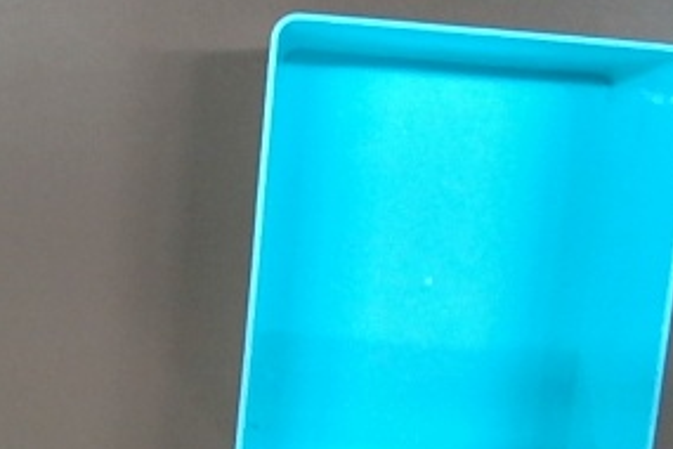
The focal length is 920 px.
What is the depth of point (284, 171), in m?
0.616
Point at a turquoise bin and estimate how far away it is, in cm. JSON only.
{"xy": [478, 187], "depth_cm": 61.5}
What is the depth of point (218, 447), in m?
0.636
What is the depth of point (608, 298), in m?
0.612
